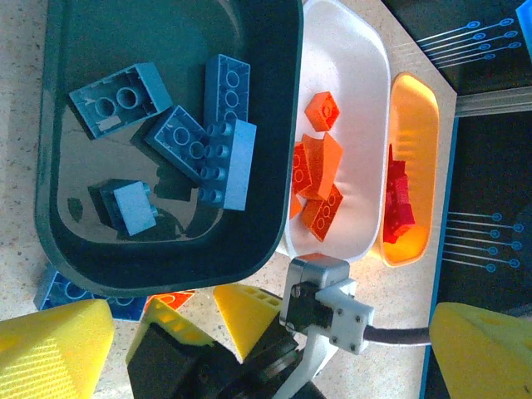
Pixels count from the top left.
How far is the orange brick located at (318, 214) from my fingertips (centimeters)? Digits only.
27.9
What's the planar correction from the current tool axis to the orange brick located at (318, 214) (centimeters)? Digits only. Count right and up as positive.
[5.4, -10.8]
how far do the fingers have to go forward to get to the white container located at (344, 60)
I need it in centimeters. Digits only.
33.7
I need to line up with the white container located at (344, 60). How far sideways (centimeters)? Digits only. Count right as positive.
8.3
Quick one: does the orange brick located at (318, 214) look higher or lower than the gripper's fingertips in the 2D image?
higher
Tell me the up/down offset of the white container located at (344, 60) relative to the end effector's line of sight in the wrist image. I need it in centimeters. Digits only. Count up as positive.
4.7
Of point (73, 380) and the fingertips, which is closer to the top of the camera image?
the fingertips
